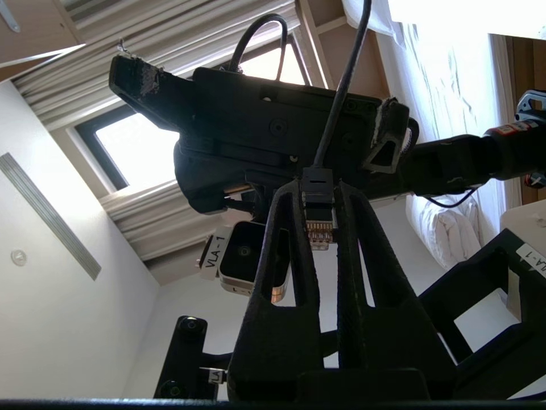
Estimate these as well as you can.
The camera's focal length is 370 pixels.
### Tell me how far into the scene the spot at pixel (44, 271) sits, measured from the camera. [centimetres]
209.0 centimetres

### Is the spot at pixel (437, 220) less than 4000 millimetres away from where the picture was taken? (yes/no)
Yes

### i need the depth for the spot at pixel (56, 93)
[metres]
2.444 metres

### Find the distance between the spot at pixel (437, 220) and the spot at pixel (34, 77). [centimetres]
258.8 centimetres

